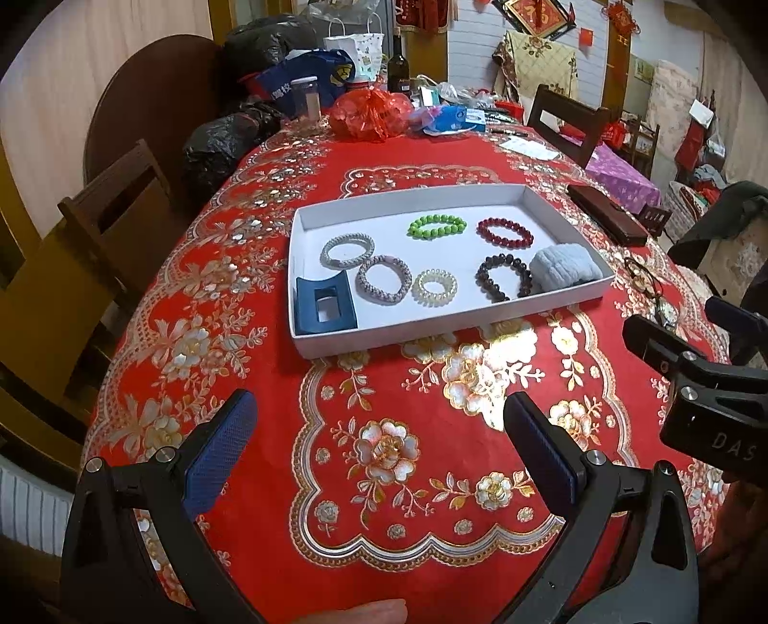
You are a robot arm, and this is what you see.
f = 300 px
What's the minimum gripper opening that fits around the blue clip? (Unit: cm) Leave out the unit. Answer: 5.0
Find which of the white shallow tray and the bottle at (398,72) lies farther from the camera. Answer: bottle
